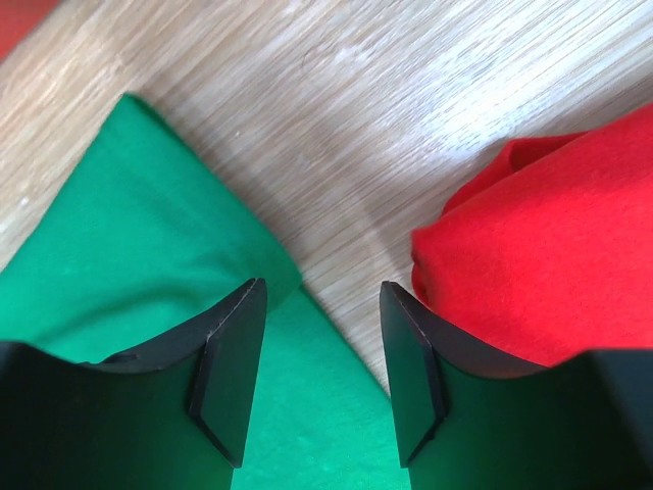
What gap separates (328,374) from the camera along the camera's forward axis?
18.2 cm

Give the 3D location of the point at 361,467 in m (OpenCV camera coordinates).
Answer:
(0.017, 0.111, 0.197)

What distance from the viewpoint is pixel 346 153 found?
0.512ft

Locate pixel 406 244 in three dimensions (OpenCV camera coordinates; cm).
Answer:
(3.2, 0.0, 16.4)

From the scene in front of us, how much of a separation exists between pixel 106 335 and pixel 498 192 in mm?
178

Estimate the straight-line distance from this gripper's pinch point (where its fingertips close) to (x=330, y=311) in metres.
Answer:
0.029

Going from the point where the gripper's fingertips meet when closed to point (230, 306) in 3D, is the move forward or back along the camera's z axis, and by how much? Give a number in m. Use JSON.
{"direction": "back", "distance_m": 0.036}

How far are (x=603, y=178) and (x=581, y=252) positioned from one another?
0.021 metres

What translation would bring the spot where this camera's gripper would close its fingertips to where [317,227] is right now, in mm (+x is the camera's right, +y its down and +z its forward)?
(-1, -25, 16)

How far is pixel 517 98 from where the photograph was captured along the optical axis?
14.4 cm

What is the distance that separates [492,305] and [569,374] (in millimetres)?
89

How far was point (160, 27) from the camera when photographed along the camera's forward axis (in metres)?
0.150

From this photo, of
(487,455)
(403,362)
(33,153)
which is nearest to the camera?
(487,455)

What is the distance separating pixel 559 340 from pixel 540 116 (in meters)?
0.079

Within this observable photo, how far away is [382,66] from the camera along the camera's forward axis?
14.6 centimetres

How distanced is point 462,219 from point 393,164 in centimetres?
4.9

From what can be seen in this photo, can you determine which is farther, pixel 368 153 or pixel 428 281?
pixel 368 153

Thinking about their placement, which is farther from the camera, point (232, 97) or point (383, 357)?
point (383, 357)

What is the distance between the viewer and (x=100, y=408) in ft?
0.160

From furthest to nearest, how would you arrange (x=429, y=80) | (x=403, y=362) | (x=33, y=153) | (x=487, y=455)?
1. (x=33, y=153)
2. (x=429, y=80)
3. (x=403, y=362)
4. (x=487, y=455)

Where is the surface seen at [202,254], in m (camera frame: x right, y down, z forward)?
(-0.053, 0.004, 0.169)

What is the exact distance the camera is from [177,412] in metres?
0.065

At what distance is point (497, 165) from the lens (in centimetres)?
13.9

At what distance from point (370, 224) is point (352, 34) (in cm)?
7.1

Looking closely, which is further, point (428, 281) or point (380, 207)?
point (380, 207)

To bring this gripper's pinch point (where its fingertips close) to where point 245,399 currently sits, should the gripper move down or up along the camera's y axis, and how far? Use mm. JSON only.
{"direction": "down", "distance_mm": 27}

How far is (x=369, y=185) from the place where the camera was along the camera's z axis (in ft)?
0.520
